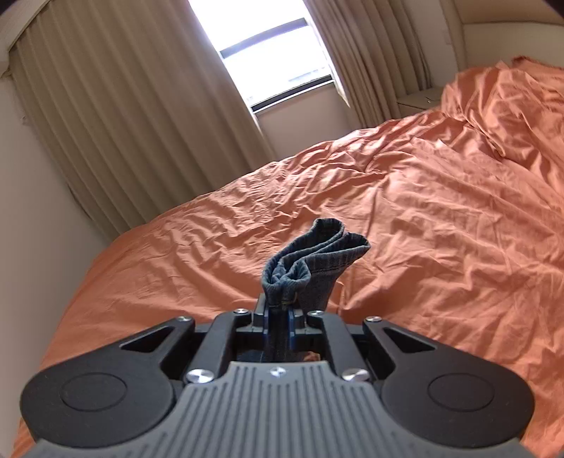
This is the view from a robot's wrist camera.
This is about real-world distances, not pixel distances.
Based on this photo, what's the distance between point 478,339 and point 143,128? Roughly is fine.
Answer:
1764 millimeters
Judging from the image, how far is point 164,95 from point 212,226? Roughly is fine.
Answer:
1015 millimeters
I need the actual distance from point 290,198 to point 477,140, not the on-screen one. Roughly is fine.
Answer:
568 millimeters
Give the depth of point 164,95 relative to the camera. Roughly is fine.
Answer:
1273 millimeters
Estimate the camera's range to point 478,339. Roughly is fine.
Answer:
251 millimeters
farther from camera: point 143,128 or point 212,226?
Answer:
point 143,128
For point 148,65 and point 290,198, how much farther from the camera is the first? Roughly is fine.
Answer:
419 millimeters
